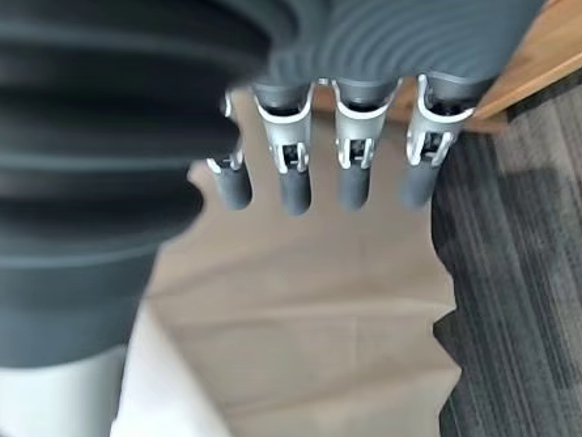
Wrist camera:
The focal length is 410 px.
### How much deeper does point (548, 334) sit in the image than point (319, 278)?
~5.2 inches

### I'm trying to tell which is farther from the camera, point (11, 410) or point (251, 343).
Point (251, 343)

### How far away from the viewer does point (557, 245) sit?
~23.5 inches

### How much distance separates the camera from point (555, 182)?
~23.7 inches

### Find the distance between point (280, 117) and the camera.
~5.4 inches

